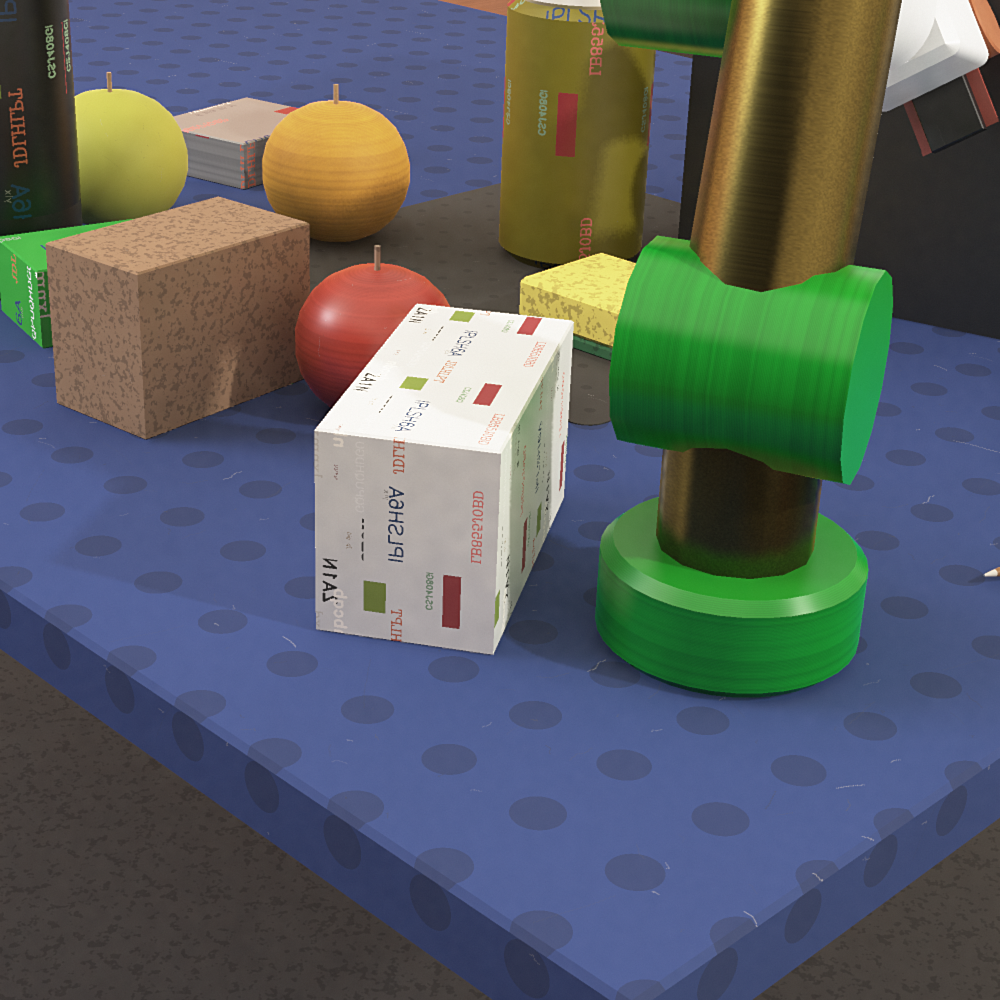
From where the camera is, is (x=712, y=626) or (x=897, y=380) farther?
(x=897, y=380)

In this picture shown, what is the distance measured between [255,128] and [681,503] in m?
0.595

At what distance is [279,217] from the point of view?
785 millimetres

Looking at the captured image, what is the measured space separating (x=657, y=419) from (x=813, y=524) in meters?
0.067

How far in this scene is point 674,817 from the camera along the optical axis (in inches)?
20.48

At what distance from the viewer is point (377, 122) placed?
3.144 ft

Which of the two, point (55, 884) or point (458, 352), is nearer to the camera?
point (458, 352)

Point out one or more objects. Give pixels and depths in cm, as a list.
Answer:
- box (177, 313): 73.5 cm

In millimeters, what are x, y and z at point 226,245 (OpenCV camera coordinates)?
(-111, -104, 748)

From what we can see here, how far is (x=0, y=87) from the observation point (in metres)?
0.844

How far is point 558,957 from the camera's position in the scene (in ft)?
1.525

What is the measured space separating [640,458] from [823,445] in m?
0.207

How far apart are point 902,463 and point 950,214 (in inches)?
7.19

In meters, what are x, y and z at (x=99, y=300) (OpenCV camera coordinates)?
(-0.160, -0.080, 0.732)

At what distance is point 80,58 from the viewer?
137.1cm

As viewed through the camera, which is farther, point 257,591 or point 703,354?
point 257,591

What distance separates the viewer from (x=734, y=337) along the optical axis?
54.2cm

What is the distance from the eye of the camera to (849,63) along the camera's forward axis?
53.9 centimetres
